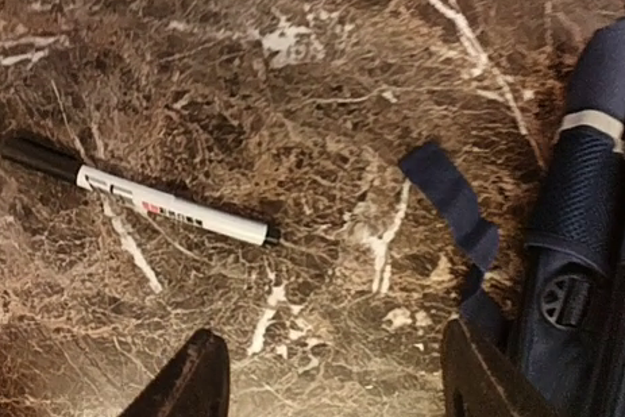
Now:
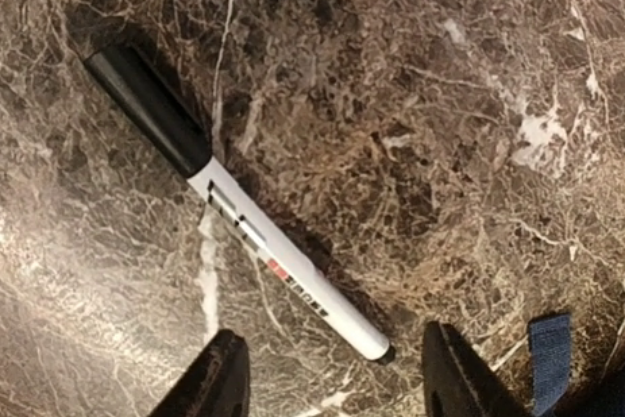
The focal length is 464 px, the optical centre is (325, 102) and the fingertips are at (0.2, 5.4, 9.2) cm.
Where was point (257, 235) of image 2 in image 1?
[126, 192]
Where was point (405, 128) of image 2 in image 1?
[182, 92]
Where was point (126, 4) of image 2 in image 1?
[10, 121]
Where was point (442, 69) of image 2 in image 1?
[183, 49]
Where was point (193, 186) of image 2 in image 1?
[82, 185]
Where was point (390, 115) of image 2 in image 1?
[168, 90]
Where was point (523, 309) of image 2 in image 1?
[380, 157]
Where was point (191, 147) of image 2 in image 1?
[68, 165]
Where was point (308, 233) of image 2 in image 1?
[166, 182]
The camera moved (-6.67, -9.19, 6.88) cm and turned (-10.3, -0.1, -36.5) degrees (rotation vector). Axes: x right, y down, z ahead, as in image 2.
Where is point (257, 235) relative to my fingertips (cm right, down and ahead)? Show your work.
In image 1: (126, 192)
Lens distortion: significant, but it mostly cancels in the depth
With the camera's turn undone = (126, 192) rotated by (10.3, 0.1, 36.5) degrees = (137, -23)
Shift in y = -23 − 235 = -258 px
Pixels from centre = -23 − 102 = -125 px
Depth = (focal length × move down − pixels from centre × move ahead) / shift = (464 × (-9.19) − (-125) × 6.88) / (-258) = (-4264.16 − (-860)) / (-258) = -3404.16 / (-258) = 13.2 cm
Right of the camera = (x − centre x) × depth / focal length = (257 − 325) × 13.2 / 464 = -1.9 cm
Down from the camera = (y − centre y) × depth / focal length = (235 − 102) × 13.2 / 464 = 3.8 cm
From the fingertips = (right, down, depth) − fingertips = (-1.9, 3.8, 13.2) − (0.2, 5.4, 9.2) = (-2.1, -1.6, 4.0) cm
Would the fingertips close on that exact spot? no
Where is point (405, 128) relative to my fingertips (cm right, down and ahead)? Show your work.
In image 1: (182, 92)
Lens distortion: small
With the camera's turn undone = (182, 92) rotated by (10.3, 0.1, 36.5) degrees = (239, -74)
Shift in y = -74 − 128 = -202 px
Pixels from centre = -74 − 102 = -176 px
Depth = (focal length × move down − pixels from centre × move ahead) / shift = (464 × (-9.19) − (-176) × 6.88) / (-202) = (-4264.16 − (-1210.88)) / (-202) = -3053.28 / (-202) = 15.1 cm
Right of the camera = (x − centre x) × depth / focal length = (405 − 325) × 15.1 / 464 = 2.6 cm
Down from the camera = (y − centre y) × depth / focal length = (128 − 102) × 15.1 / 464 = 0.8 cm
From the fingertips = (right, down, depth) − fingertips = (2.6, 0.8, 15.1) − (0.2, 5.4, 9.2) = (2.4, -4.6, 5.9) cm
Would the fingertips close on that exact spot? no
